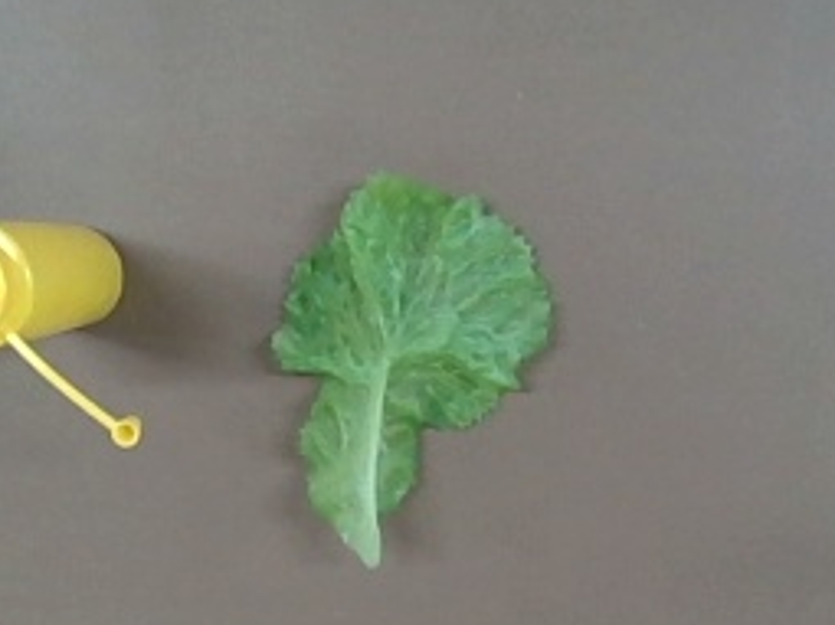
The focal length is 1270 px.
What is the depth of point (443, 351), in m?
0.578
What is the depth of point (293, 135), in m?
0.582
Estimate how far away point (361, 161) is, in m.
0.583
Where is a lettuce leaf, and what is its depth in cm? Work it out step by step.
Position in the image: (410, 341)
Endpoints: (301, 459), (496, 213)
Apparent size = sqrt((496 - 301)^2 + (459 - 213)^2) = 314 px
True size: about 14.4 cm
Depth = focal length * true size / apparent size = 1270 * 14.4 / 314 = 58.2 cm
